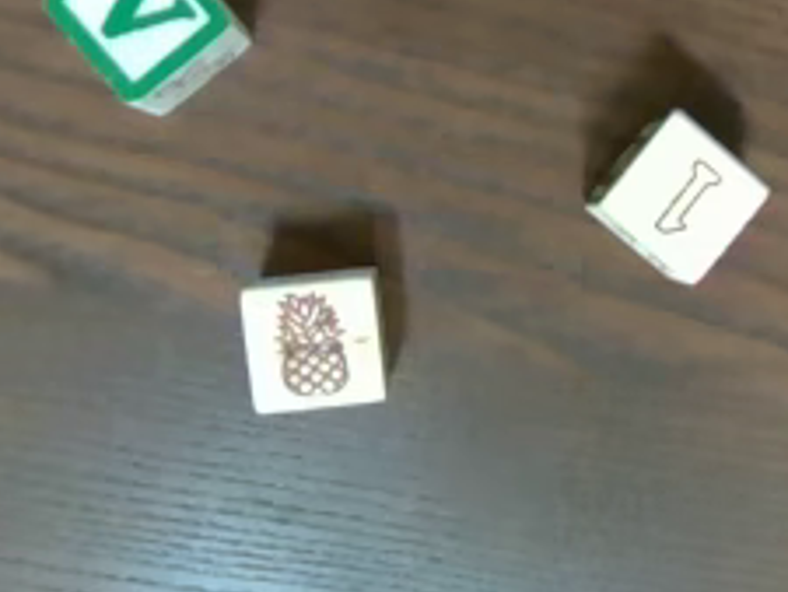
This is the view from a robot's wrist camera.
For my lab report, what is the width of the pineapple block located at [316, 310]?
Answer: 3.1 cm
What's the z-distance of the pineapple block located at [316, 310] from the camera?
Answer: 26.1 cm
